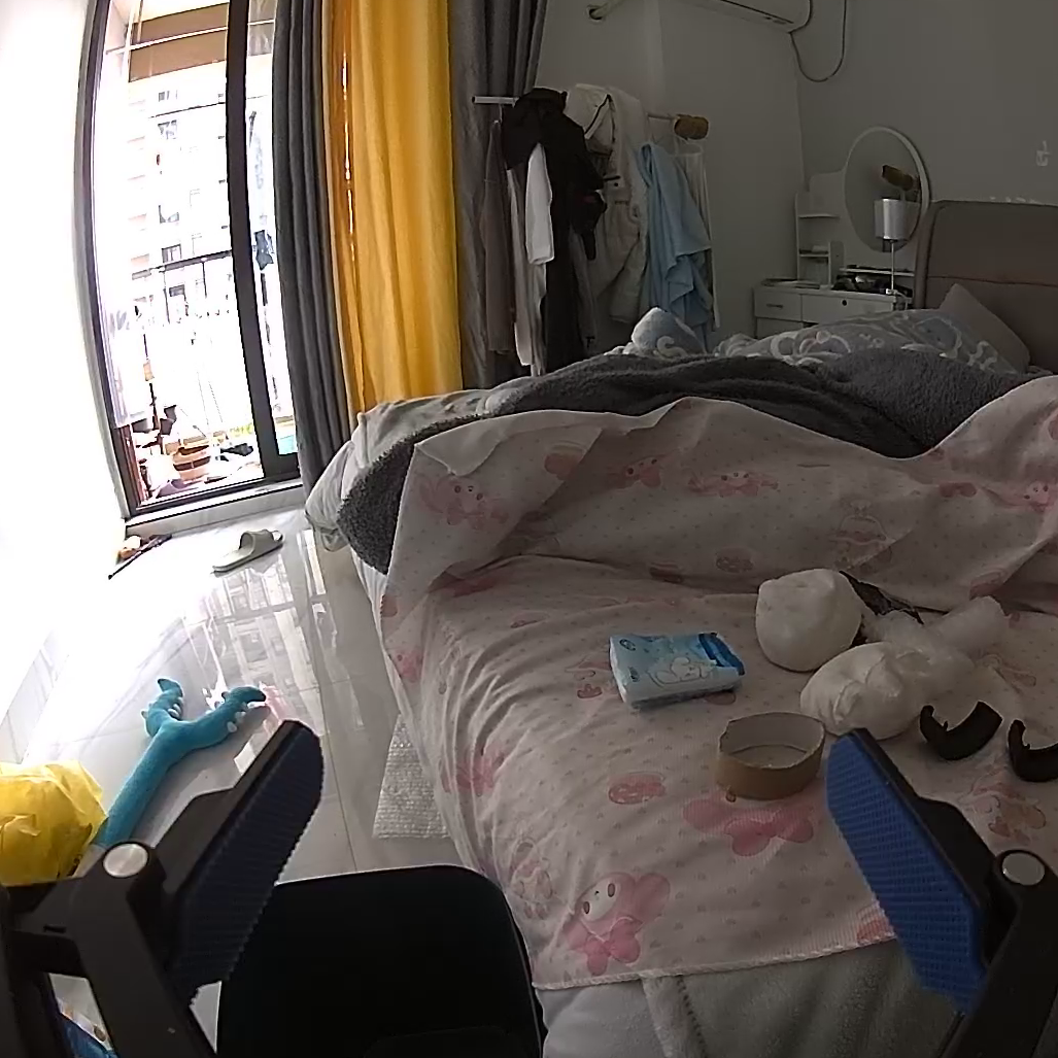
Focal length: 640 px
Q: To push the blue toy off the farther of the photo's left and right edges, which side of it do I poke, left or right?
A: Left.
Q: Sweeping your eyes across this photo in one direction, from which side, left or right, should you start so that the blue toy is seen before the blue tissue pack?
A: Left.
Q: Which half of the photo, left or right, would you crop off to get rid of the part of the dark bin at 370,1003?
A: Left.
